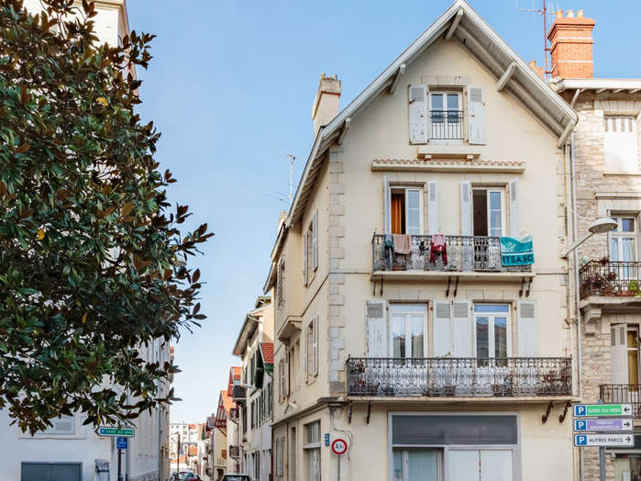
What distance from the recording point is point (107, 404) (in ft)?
34.2

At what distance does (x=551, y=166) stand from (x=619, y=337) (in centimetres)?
482

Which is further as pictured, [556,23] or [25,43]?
[556,23]

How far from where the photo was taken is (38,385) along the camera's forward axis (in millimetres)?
10093

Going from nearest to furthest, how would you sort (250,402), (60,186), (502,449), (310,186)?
1. (60,186)
2. (502,449)
3. (310,186)
4. (250,402)

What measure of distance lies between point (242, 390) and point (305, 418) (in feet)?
111

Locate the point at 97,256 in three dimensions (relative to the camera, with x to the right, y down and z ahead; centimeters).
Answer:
(-238, 18, 1016)

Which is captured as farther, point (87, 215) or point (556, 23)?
point (556, 23)

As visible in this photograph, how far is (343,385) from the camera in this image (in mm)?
23118

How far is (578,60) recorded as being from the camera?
25.2m

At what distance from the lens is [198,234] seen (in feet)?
36.2

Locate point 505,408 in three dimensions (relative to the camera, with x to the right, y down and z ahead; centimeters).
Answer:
(466, 424, 2304)

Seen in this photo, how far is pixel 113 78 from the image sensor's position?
1123 centimetres

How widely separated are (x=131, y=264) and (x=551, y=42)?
18613 millimetres

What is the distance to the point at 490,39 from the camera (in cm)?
2411

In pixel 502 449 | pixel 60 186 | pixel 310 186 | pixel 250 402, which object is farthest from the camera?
pixel 250 402

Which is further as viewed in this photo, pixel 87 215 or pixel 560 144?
pixel 560 144

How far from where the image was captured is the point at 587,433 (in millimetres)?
17933

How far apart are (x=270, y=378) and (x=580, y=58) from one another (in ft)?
82.9

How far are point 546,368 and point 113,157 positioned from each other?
15.0 metres

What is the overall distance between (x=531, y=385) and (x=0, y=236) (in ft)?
53.4

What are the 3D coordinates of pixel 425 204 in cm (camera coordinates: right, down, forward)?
(274, -94, 2404)

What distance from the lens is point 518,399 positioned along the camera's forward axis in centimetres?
2255
